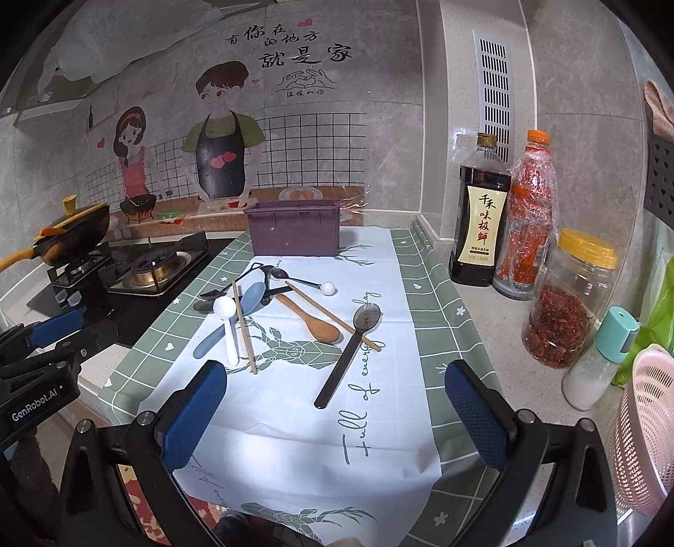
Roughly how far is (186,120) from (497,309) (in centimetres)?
89.5

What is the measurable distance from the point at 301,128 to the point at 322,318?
491mm

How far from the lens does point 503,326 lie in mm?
324

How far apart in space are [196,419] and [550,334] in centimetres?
35.7

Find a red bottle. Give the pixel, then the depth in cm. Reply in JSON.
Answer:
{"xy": [526, 219], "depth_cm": 31.4}

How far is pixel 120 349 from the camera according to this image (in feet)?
0.92

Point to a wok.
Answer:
[71, 235]

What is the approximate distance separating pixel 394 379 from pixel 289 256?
0.35 metres

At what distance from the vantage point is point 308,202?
0.55 m

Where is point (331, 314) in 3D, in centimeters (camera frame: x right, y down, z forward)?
(-0.6, 3.9, 35.6)

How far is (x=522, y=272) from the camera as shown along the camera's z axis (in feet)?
1.15

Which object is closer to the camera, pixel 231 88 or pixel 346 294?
pixel 346 294

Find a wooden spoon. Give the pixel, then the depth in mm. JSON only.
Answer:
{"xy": [314, 322], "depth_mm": 339}

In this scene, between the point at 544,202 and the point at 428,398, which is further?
the point at 544,202

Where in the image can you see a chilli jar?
[568, 303]

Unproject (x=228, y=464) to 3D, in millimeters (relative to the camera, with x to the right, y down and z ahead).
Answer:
(-91, 151, 167)

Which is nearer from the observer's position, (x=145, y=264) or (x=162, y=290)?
(x=162, y=290)

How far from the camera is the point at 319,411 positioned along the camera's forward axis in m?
0.23

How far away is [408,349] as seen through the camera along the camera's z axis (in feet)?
0.97

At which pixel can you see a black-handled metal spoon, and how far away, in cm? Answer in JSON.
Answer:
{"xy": [349, 353], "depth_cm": 29.1}

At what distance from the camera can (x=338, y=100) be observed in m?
0.52

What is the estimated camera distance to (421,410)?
0.730 feet

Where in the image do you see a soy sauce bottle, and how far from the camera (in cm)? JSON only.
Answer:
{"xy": [480, 219], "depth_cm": 36.4}
